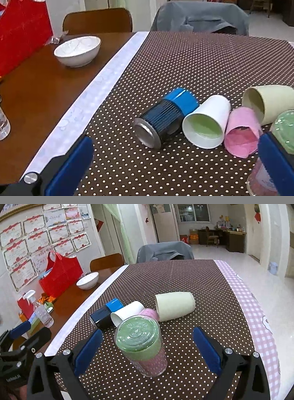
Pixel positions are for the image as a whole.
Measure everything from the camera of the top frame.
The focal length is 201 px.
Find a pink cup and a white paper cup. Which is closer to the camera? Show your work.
Pink cup: pixel (242, 132), depth ≈ 30.5 cm
White paper cup: pixel (207, 126), depth ≈ 33.8 cm
Compare the depths: 30.5 < 33.8
Answer: pink cup
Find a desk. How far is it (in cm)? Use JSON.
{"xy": [19, 95], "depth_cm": 46.8}
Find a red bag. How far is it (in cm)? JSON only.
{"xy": [10, 36], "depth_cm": 58.4}
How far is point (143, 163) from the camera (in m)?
0.308
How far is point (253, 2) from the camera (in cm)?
405.2
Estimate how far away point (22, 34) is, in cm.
65.3
